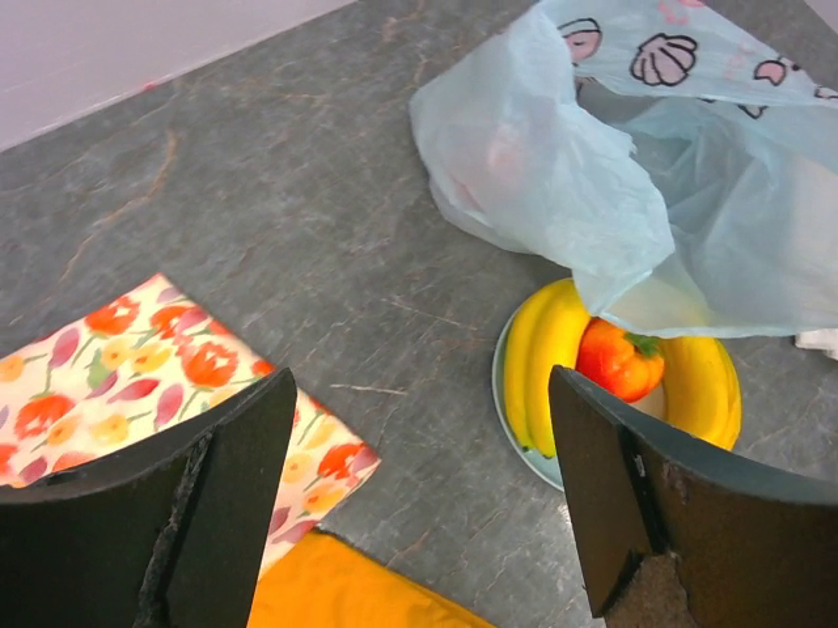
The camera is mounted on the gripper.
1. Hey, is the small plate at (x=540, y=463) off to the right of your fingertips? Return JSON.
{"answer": true}
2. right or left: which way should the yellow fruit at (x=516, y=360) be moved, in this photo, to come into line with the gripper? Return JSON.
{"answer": "left"}
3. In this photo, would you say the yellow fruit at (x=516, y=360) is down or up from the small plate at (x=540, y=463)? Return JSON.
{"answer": "up"}
